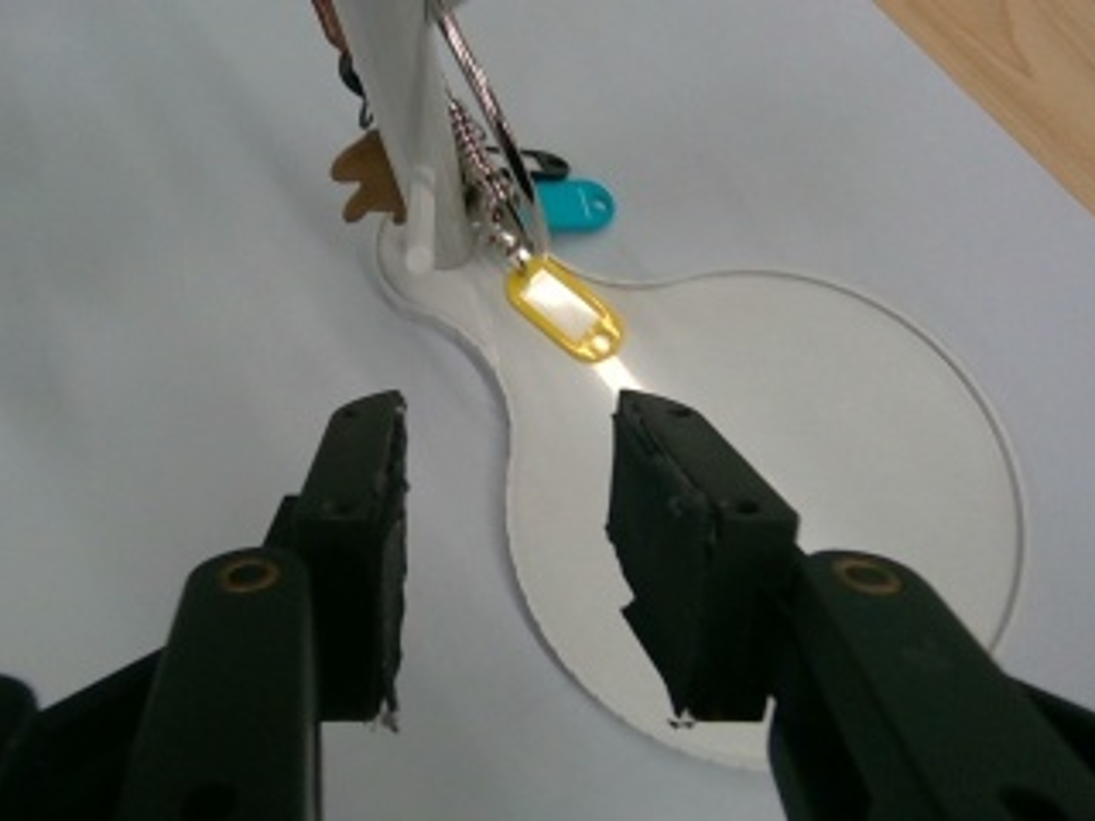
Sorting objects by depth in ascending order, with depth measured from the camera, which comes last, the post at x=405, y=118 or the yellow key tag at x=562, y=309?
the yellow key tag
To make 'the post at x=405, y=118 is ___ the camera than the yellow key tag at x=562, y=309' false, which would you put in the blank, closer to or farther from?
farther from
